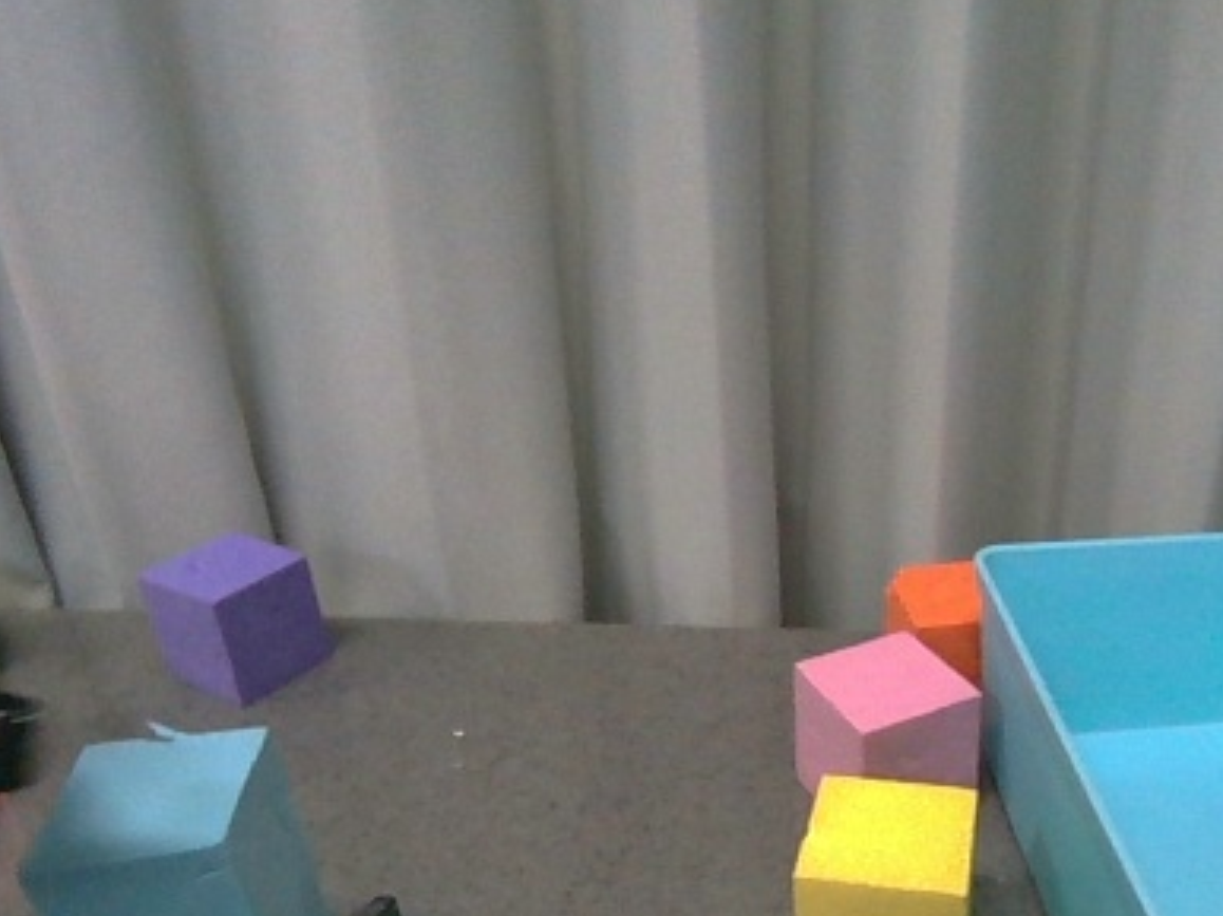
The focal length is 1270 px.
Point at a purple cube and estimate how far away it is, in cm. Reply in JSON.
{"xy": [236, 616], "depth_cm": 61.8}
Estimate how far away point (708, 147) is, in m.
0.573
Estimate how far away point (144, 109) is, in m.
0.575
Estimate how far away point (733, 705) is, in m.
0.633
